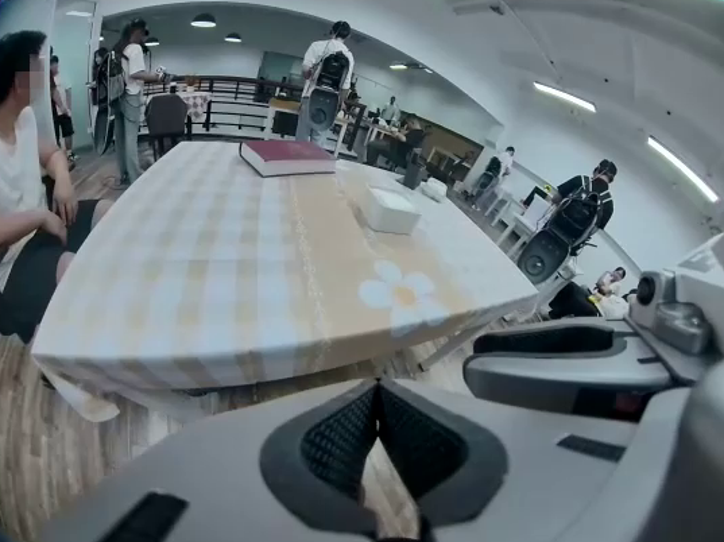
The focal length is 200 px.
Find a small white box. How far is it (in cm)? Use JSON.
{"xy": [388, 213], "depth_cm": 43.7}
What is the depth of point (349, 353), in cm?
29.8
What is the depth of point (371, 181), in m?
0.717
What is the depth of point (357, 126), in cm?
305.2
